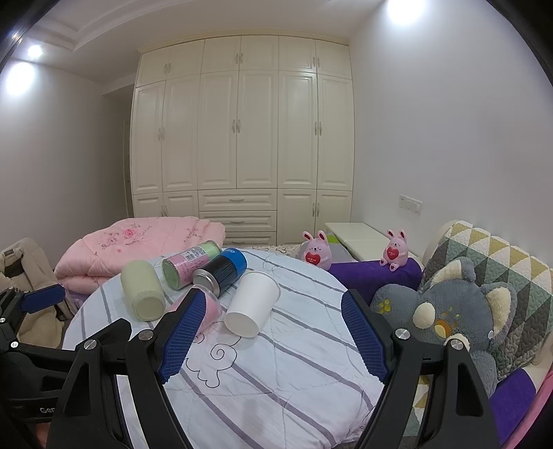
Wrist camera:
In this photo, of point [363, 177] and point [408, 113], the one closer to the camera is point [408, 113].
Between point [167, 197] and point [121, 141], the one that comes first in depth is point [167, 197].
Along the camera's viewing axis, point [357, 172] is 1.92 m out.
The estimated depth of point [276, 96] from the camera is 1.75 m.
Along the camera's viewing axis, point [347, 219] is 2.18 m out.
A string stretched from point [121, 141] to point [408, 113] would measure 3.95 m.
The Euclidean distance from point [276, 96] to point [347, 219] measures 1.47 m.
